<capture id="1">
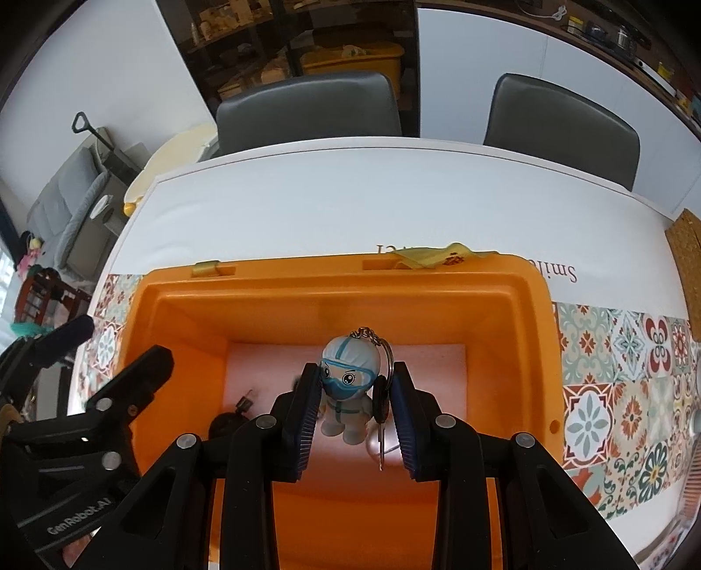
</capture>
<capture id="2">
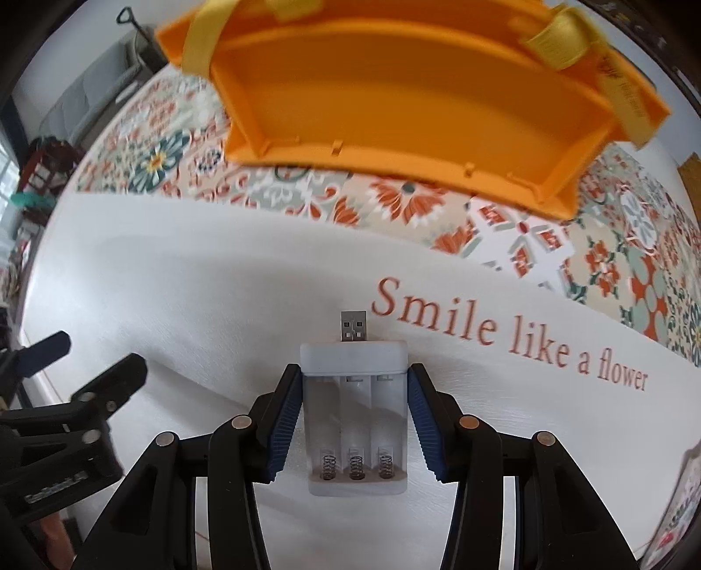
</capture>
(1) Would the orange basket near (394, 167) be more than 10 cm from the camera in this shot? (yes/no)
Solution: yes
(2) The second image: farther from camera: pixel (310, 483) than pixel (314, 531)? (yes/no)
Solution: no
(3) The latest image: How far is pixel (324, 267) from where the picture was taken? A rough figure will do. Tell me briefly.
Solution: Around 17 cm.
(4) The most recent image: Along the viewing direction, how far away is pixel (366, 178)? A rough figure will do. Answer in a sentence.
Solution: That's 18 cm.
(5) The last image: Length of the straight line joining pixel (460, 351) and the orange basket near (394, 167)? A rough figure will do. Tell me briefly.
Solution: About 13 cm, straight-line.
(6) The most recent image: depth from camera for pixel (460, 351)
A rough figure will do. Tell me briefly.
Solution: Roughly 15 cm.
